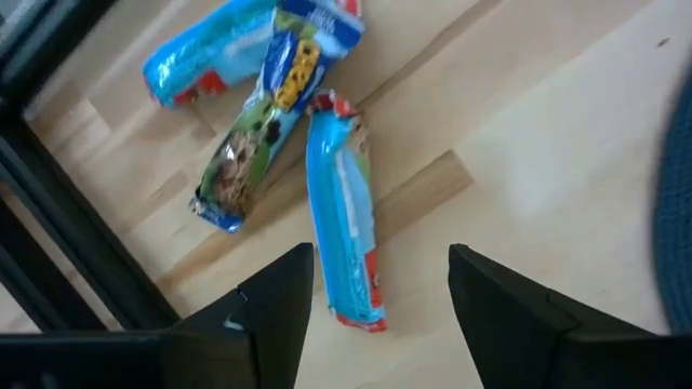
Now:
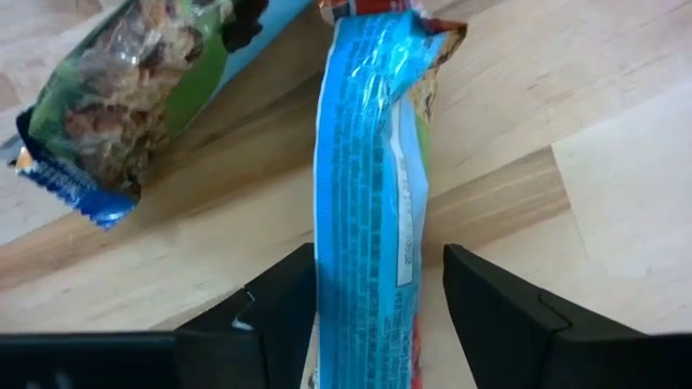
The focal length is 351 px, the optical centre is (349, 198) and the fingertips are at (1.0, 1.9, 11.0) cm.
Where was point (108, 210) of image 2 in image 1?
[232, 225]
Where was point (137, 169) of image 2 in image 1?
[242, 203]
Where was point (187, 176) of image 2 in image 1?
[264, 204]
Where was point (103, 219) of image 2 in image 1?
[230, 232]
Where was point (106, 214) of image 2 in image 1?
[231, 228]
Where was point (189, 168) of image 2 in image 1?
[264, 200]
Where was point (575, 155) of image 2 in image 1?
[469, 149]
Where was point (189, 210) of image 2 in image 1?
[267, 221]
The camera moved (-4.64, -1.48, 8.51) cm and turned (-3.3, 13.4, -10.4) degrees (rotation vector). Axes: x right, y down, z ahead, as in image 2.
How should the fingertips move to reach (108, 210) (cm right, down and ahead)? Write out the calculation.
Match in image 1: (232, 225)
Lens distortion: small
Corrected for the turn = (232, 225) rotated by (3.3, -13.4, 10.4) degrees = (130, 175)
Shift in y = 175 − 210 = -35 px
Pixels from centre = 175 − 198 = -23 px
Depth = (focal length × move down − pixels from centre × move ahead) ÷ shift = (351 × (-1.48) − (-23) × 8.51) ÷ (-35) = (-519.48 − (-195.73)) ÷ (-35) = -323.75 ÷ (-35) = 9.2 cm
Right of the camera = (x − centre x) × depth ÷ focal length = (108 − 349) × 9.2 ÷ 351 = -6.3 cm
Down from the camera = (y − centre y) × depth ÷ focal length = (210 − 198) × 9.2 ÷ 351 = 0.3 cm
Offset = (right, down, depth) − fingertips = (-6.3, 0.3, 9.2) − (1.0, 1.9, 11.0) = (-7.3, -1.6, -1.8) cm
Between the fingers? no
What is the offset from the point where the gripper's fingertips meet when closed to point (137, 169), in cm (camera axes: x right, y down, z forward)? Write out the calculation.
Match in image 1: (242, 203)
Lens distortion: small
Corrected for the turn = (242, 203) rotated by (3.3, -13.4, 10.4) degrees = (146, 153)
Shift in y = 153 − 169 = -16 px
Pixels from centre = 153 − 198 = -45 px
Depth = (focal length × move down − pixels from centre × move ahead) ÷ shift = (351 × (-1.48) − (-45) × 8.51) ÷ (-16) = (-519.48 − (-382.95)) ÷ (-16) = -136.53 ÷ (-16) = 8.5 cm
Right of the camera = (x − centre x) × depth ÷ focal length = (137 − 349) × 8.5 ÷ 351 = -5.1 cm
Down from the camera = (y − centre y) × depth ÷ focal length = (169 − 198) × 8.5 ÷ 351 = -0.7 cm
Offset = (right, down, depth) − fingertips = (-5.1, -0.7, 8.5) − (1.0, 1.9, 11.0) = (-6.1, -2.6, -2.5) cm
Between the fingers? no
